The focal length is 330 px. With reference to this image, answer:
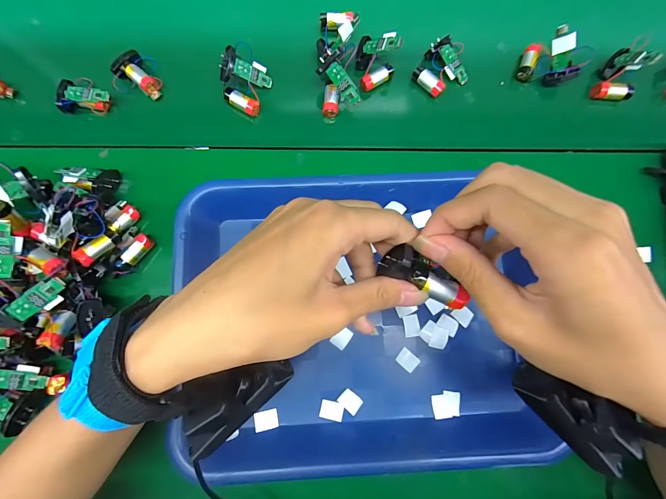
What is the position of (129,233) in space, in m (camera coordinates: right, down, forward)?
(-0.196, -0.015, 0.312)

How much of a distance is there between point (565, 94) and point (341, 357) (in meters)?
0.390

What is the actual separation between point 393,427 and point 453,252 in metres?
0.202

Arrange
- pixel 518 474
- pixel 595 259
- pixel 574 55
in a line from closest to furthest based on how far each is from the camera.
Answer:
pixel 595 259 → pixel 518 474 → pixel 574 55

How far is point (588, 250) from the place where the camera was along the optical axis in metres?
0.123

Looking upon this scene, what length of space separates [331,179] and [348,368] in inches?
6.94

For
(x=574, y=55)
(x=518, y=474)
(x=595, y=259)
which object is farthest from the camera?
(x=574, y=55)

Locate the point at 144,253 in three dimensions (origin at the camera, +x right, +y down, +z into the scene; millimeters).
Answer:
(-181, 4, 311)

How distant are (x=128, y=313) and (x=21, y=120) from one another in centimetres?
35.0

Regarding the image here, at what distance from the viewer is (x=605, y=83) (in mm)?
348

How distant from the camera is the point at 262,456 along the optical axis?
0.282 metres

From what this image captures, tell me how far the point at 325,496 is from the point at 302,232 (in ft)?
0.870

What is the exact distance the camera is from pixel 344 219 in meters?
0.149

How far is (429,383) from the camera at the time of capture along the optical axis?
0.988ft

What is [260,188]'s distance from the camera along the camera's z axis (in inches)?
11.85

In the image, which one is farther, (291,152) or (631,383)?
(291,152)

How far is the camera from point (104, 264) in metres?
0.292

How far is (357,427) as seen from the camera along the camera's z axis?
296mm

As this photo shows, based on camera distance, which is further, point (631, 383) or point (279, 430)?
point (279, 430)

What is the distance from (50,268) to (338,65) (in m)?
0.311

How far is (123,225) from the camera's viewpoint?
0.309 meters

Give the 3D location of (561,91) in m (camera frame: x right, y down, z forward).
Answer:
(0.266, -0.183, 0.378)

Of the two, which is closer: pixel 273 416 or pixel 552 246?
pixel 552 246
